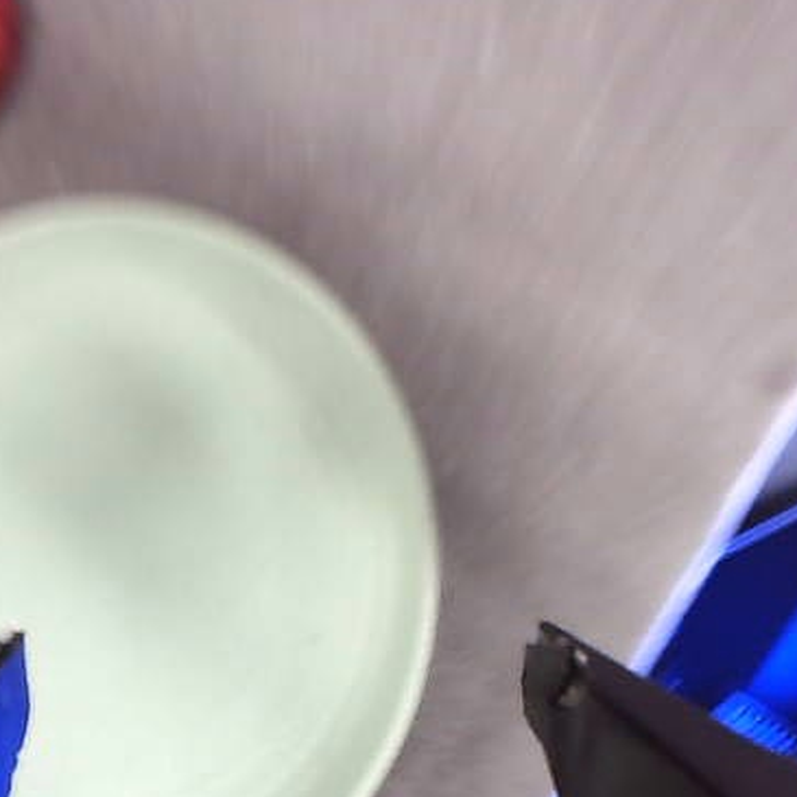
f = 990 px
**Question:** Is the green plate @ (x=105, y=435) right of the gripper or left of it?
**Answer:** Left

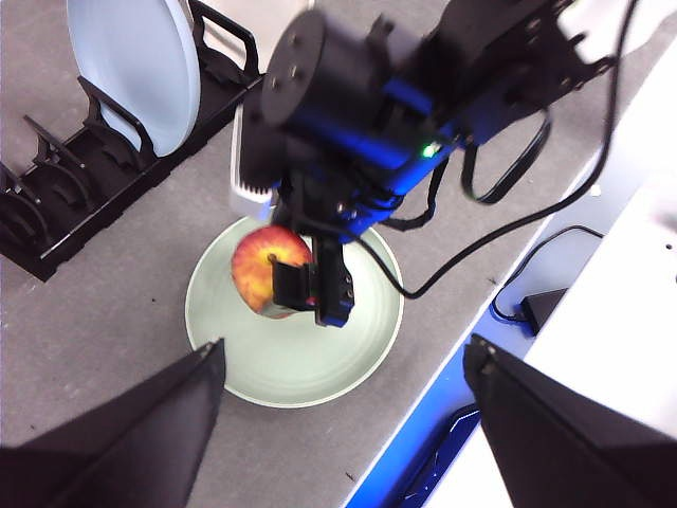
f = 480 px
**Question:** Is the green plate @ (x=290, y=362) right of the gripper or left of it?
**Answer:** Left

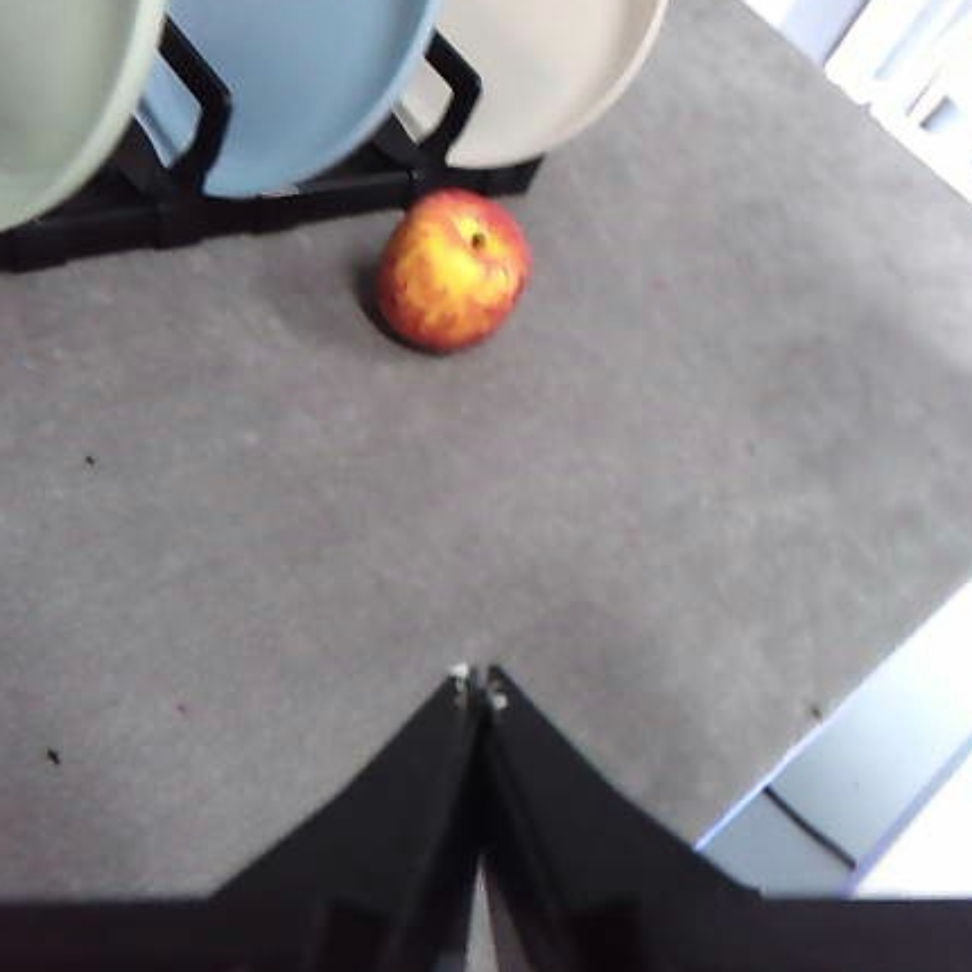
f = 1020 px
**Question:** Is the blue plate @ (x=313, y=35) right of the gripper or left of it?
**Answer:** Left

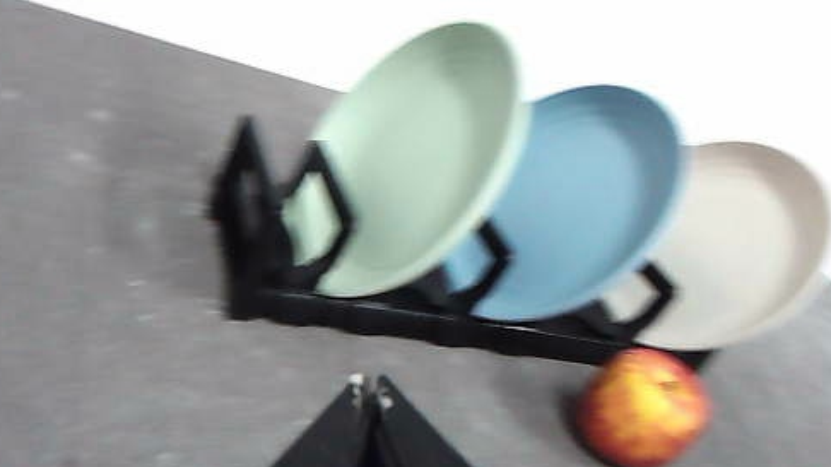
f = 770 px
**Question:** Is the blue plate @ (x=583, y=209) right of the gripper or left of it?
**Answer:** Right

